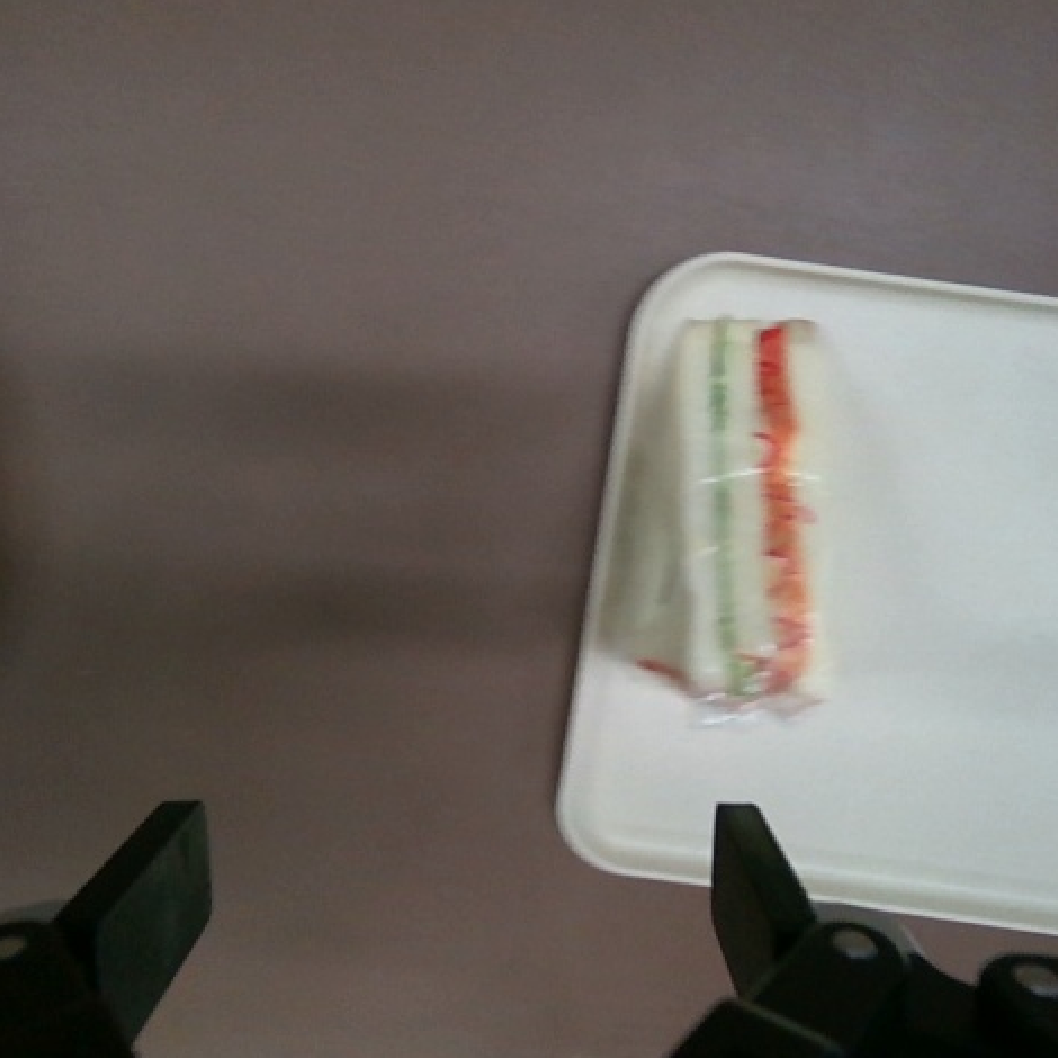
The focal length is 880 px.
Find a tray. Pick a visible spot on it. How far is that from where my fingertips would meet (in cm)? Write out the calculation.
Where the fingertips would meet: at (468, 818), depth ≈ 16.3 cm
Tray: at (1023, 665), depth ≈ 36.1 cm
Ahead = object depth − fingertip depth = 36.1 − 16.3 = 19.8 cm
Right of the fingertips ≈ 21.6 cm
Down from the fingertips ≈ 0.0 cm
Total distance = √(ahead² + right² + down²) = √(19.8² + 21.6² + 0.0²) = 29.3 cm
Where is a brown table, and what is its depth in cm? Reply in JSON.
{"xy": [259, 323], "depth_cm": 34.3}
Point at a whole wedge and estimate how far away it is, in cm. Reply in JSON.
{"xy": [757, 516], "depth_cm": 29.0}
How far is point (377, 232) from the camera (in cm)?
33.1
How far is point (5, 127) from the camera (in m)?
0.328
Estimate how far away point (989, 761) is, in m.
0.374
